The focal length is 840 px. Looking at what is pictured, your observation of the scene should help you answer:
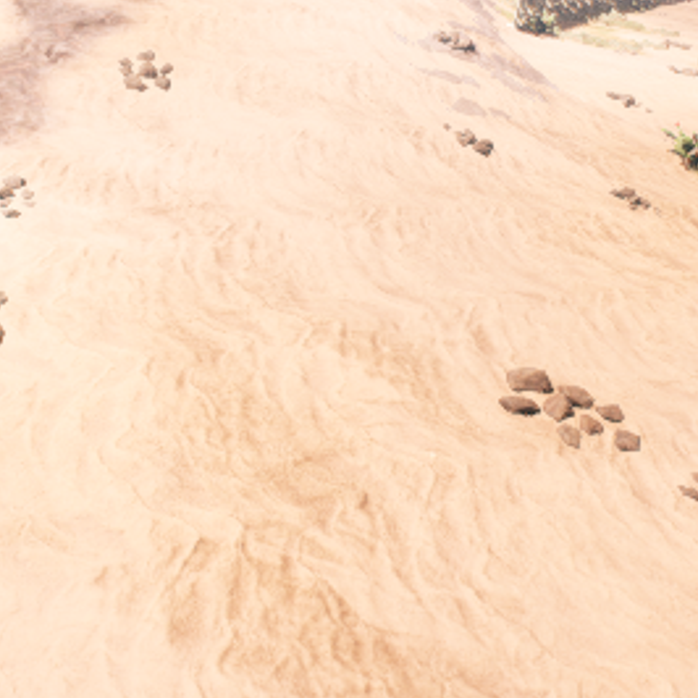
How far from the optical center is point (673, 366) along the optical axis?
6.54m

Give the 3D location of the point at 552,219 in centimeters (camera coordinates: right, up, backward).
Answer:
(197, 134, -846)

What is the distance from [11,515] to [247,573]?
115cm

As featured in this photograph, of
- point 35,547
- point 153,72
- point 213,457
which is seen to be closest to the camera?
point 35,547

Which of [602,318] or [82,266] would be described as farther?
[602,318]

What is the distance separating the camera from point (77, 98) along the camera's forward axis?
7.81 m

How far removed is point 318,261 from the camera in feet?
21.3

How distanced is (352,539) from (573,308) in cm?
337

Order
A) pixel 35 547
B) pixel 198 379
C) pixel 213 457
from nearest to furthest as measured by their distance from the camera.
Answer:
pixel 35 547
pixel 213 457
pixel 198 379

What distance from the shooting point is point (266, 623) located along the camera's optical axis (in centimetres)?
383

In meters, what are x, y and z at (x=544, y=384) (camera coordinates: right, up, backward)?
(1.24, -0.18, -5.76)

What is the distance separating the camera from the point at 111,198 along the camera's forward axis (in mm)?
6638

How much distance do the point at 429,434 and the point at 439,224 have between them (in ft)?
9.25

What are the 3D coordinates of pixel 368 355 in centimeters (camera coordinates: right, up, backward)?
(10, 0, -566)

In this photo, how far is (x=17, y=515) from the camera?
13.2 ft

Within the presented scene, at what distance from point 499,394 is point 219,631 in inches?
101

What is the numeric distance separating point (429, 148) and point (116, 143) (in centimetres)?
326

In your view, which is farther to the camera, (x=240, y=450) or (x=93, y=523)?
(x=240, y=450)

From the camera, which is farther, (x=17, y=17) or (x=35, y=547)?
(x=17, y=17)

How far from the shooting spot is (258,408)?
198 inches

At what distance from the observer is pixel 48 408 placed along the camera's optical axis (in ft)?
15.4

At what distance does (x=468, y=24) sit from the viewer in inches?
480

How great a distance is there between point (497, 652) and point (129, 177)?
186 inches
